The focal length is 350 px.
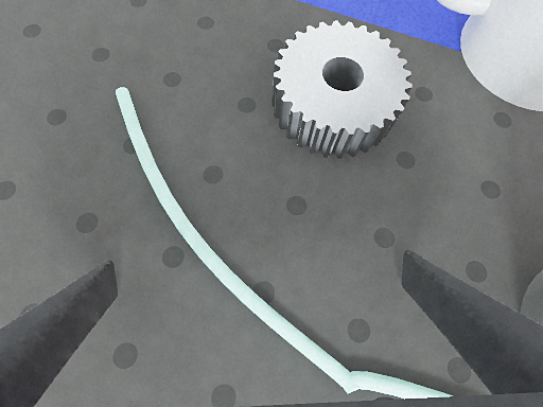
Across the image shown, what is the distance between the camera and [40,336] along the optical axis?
0.085 meters

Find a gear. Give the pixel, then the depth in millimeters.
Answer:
(343, 71), 156 millimeters

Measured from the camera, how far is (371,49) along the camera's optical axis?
0.494ft

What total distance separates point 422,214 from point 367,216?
0.077 feet

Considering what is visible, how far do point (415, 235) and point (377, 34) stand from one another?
89 mm

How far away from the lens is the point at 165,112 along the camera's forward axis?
0.160m

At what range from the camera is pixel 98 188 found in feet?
0.481

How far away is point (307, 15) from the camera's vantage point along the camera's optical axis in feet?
0.601

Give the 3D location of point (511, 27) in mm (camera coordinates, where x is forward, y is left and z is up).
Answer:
(147, -101, 74)

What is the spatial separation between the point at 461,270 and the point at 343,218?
0.167 ft

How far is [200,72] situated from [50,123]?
2.80 inches

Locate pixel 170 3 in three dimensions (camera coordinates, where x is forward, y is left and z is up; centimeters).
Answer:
(18.3, 5.3, 10.4)

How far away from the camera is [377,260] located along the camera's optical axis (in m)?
0.140

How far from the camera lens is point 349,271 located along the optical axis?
0.138 m

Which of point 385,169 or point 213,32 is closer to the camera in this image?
point 385,169

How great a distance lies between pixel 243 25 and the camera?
17.9cm

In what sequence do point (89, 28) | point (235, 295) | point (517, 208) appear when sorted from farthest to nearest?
1. point (89, 28)
2. point (517, 208)
3. point (235, 295)

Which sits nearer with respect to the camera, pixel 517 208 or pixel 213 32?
pixel 517 208
